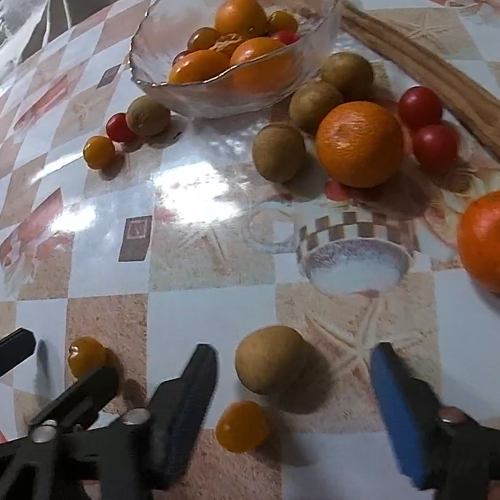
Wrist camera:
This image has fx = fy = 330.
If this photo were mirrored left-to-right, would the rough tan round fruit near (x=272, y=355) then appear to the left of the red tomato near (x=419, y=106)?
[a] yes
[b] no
b
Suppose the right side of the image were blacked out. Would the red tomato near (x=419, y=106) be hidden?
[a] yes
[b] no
a
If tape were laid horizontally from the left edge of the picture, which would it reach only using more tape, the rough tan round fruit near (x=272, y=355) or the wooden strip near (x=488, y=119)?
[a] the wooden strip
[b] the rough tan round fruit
a
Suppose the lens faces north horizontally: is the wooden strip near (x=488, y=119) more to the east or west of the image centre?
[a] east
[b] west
a
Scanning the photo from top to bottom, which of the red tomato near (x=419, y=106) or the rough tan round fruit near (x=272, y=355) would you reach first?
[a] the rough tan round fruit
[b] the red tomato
b
